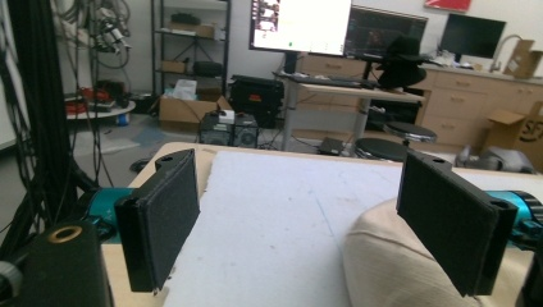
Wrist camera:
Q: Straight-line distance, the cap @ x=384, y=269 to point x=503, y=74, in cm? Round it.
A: My estimate is 352 cm.
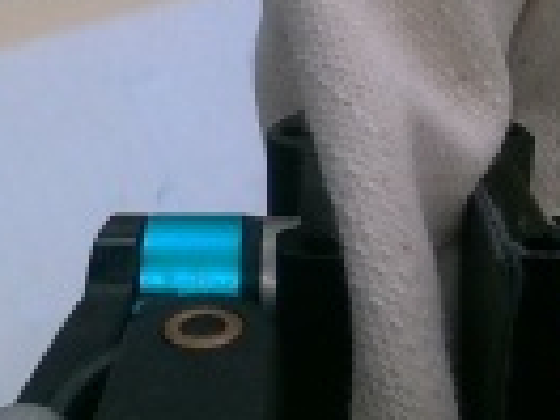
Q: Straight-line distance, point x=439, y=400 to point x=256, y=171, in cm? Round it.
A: My estimate is 25 cm.
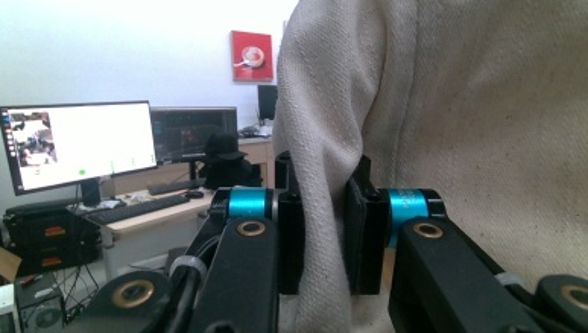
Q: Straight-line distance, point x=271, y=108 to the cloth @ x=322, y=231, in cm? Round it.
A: My estimate is 353 cm.
